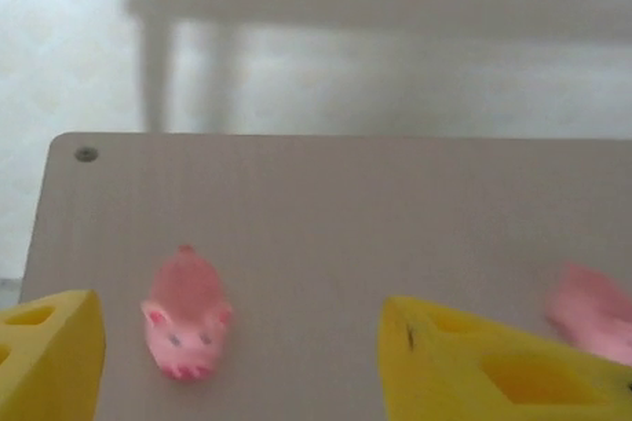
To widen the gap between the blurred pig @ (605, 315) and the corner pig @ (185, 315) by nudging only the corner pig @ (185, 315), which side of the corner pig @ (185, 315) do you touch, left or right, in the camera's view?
right
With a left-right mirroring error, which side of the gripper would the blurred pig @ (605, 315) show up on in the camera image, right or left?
left
